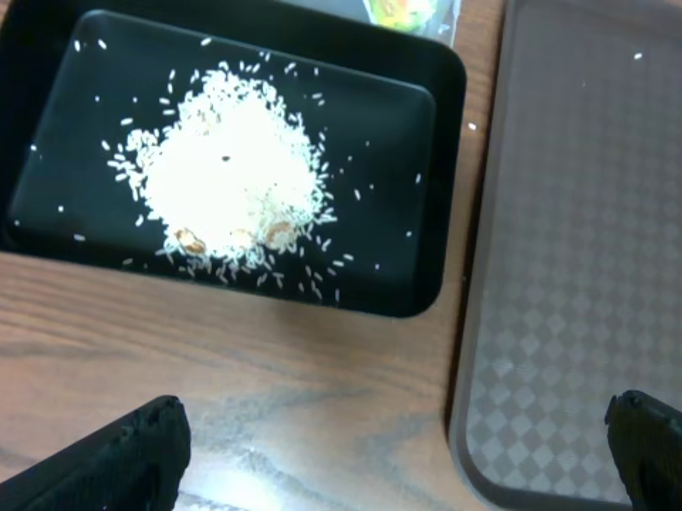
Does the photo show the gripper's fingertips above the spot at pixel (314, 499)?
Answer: Yes
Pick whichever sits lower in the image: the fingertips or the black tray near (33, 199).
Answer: The fingertips
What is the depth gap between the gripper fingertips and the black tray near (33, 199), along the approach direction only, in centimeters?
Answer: 19.2 cm
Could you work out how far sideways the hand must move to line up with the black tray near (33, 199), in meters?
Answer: Left 0.219 m
